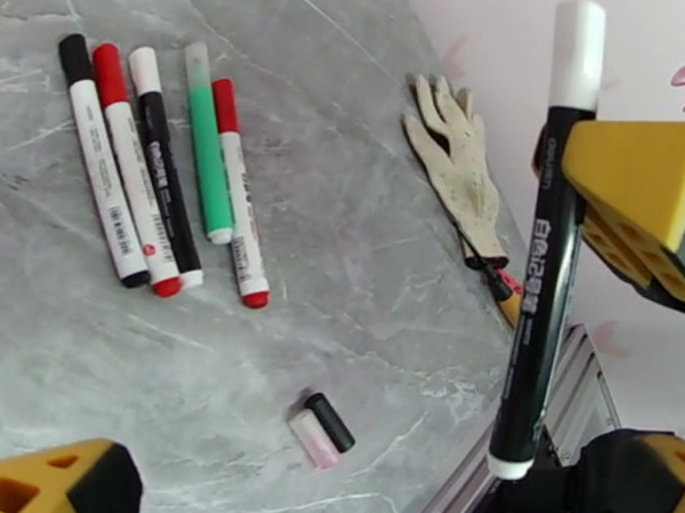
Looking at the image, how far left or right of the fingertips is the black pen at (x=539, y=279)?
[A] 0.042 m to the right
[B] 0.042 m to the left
A
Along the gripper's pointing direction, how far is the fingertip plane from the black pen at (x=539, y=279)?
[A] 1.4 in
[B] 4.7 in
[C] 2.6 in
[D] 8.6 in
C
